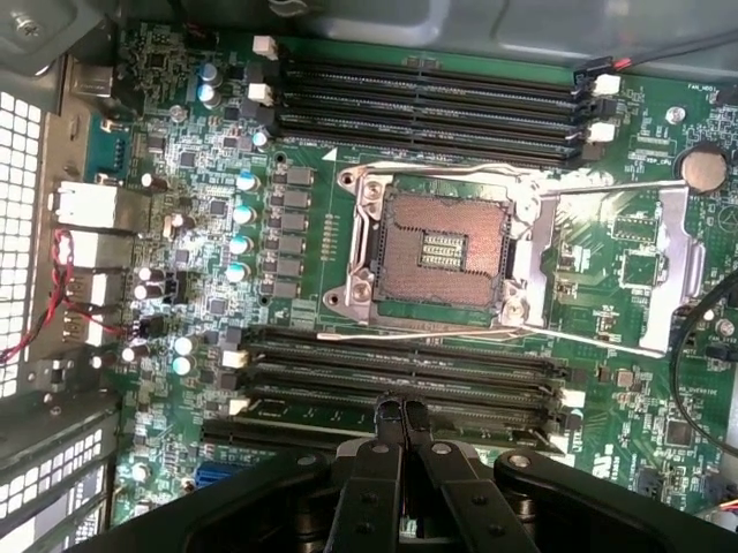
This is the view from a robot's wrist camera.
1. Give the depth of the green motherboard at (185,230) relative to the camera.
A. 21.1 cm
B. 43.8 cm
A.
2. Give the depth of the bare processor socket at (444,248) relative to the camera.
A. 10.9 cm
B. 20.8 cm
B.
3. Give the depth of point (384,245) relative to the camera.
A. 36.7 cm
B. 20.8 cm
B.
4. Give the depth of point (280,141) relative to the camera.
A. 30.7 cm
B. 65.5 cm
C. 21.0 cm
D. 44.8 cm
C.
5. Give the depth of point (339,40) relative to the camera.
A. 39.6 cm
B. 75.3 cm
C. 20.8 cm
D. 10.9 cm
C.
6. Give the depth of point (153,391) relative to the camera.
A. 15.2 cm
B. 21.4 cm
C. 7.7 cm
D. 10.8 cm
B.
